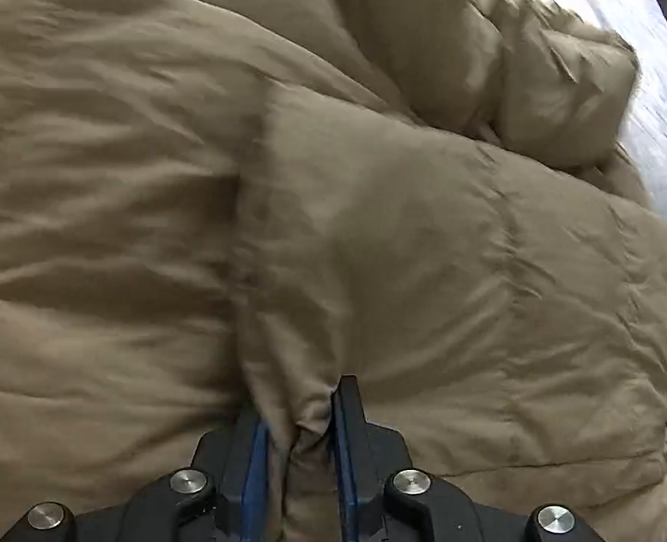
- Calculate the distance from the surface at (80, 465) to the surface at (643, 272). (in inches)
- Around 8.5 inches
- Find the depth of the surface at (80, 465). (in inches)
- Around 3.5 inches
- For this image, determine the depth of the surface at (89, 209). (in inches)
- Around 4.1 inches
